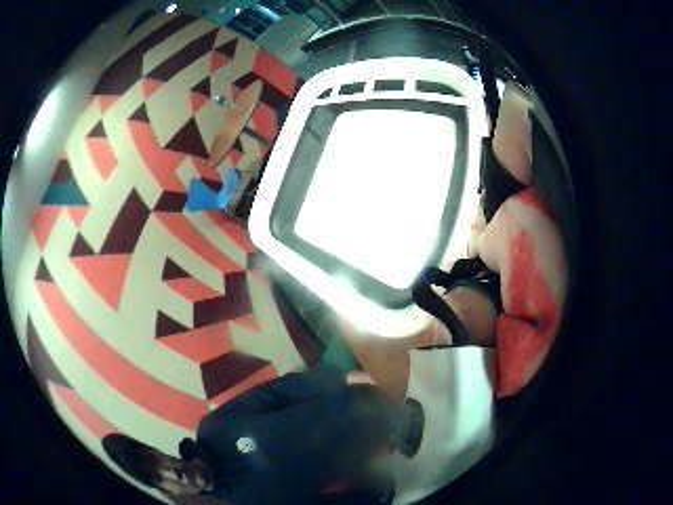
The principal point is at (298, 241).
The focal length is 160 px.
**Which is the more faraway one, the point at (162, 203) or the point at (215, 291)?**
point at (162, 203)

**Which is the more faraway one, the point at (375, 371) or the point at (209, 123)?**
point at (209, 123)

**Which is the more faraway one, the point at (236, 306) or the point at (291, 156)?**
point at (236, 306)

**What is the depth value of the point at (331, 186) (m)?**
0.30

